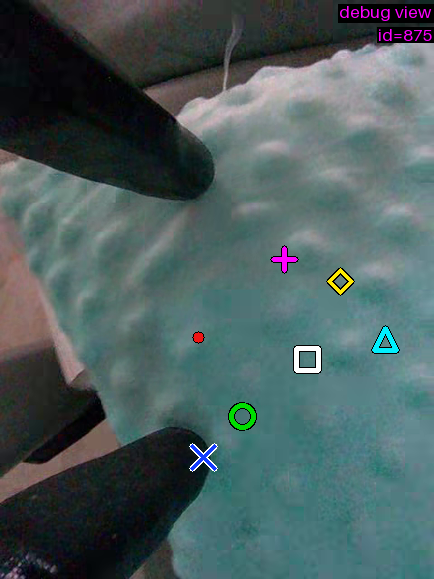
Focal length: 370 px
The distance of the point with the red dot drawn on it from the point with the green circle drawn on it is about 2.3 centimetres.
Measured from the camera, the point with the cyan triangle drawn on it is 8.4 centimetres away.
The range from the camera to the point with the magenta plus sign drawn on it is 9.1 centimetres.
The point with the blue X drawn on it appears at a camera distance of 9.1 centimetres.
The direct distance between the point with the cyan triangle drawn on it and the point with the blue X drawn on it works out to 5.3 centimetres.
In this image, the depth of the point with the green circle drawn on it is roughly 9.5 centimetres.
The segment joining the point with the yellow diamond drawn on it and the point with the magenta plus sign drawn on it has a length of 1.4 centimetres.
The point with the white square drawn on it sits 8.8 centimetres from the camera.
